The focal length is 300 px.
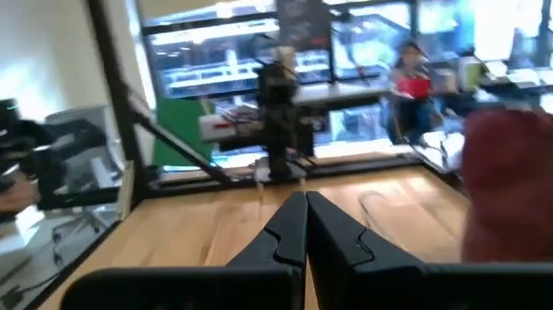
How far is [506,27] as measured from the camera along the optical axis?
325.9cm

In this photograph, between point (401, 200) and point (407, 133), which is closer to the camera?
point (401, 200)

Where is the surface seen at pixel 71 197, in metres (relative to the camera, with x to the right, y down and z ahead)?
(-0.549, 0.113, 0.810)

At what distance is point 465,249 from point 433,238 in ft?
0.31

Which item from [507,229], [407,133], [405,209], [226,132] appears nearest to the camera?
[507,229]

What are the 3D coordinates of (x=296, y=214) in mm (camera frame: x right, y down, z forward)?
(5, 16, 83)

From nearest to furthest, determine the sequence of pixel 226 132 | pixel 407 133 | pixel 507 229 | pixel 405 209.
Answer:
pixel 507 229
pixel 405 209
pixel 226 132
pixel 407 133

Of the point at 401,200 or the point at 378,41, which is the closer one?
the point at 401,200

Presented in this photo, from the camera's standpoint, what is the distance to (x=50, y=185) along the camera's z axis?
0.80 metres

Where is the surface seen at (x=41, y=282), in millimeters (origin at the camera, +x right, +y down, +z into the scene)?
(-370, 201, 478)

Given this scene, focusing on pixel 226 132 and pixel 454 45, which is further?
pixel 454 45

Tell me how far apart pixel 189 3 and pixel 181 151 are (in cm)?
323.3

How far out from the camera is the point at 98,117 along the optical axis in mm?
2532

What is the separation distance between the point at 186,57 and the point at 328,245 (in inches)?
149.94

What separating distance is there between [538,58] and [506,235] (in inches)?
163.78

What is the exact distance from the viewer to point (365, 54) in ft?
11.37

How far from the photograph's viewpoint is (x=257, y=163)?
0.87 meters

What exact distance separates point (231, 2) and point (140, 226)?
328.4 centimetres

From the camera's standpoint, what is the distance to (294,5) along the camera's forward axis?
4.560ft

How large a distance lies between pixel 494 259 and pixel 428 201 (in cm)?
25.7

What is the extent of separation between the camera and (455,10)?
10.708 feet

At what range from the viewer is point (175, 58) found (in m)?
3.55

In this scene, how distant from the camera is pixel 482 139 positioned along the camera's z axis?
35.3 centimetres
